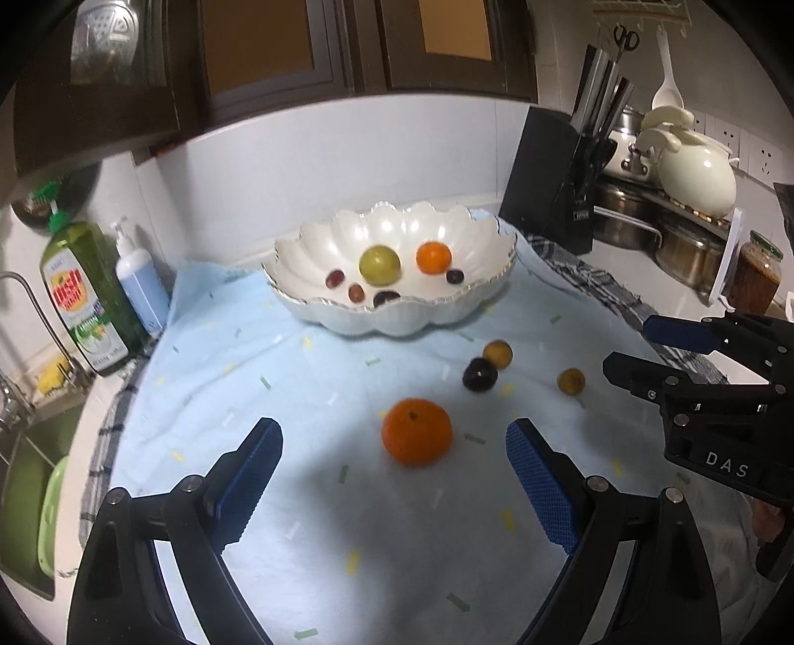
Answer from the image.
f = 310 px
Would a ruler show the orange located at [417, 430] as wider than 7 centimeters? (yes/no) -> No.
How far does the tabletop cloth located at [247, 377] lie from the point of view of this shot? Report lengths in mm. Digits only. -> 265
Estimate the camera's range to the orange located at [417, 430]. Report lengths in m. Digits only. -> 0.178
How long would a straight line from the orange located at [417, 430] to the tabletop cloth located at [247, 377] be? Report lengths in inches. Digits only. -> 6.9
